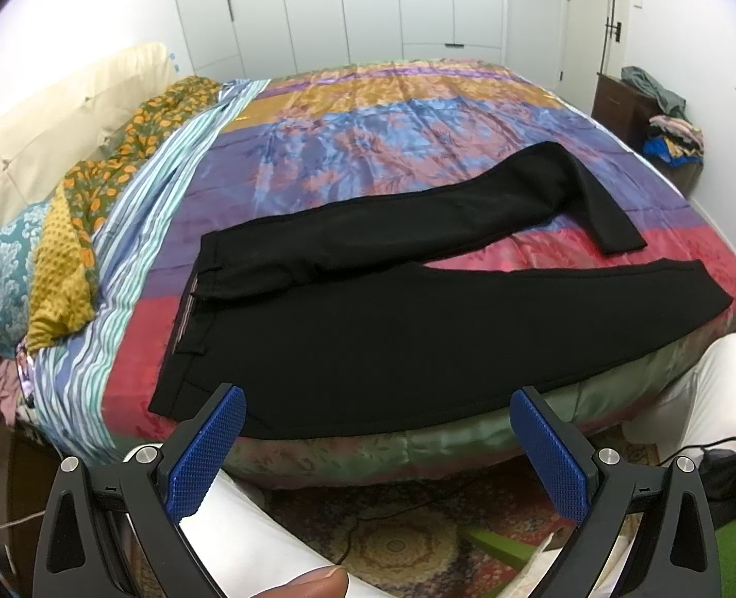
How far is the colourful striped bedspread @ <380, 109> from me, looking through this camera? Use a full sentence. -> The colourful striped bedspread @ <380, 109> lies at roughly 815 mm from the camera.
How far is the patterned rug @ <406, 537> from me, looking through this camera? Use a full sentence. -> The patterned rug @ <406, 537> lies at roughly 543 mm from the camera.
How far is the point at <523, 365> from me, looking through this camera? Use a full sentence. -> The point at <523, 365> lies at roughly 300 mm from the camera.
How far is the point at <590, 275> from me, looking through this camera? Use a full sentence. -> The point at <590, 275> lies at roughly 368 mm from the camera.
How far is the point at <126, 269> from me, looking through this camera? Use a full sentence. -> The point at <126, 269> lies at roughly 508 mm from the camera.
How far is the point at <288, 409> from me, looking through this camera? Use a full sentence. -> The point at <288, 409> lies at roughly 302 mm from the camera.
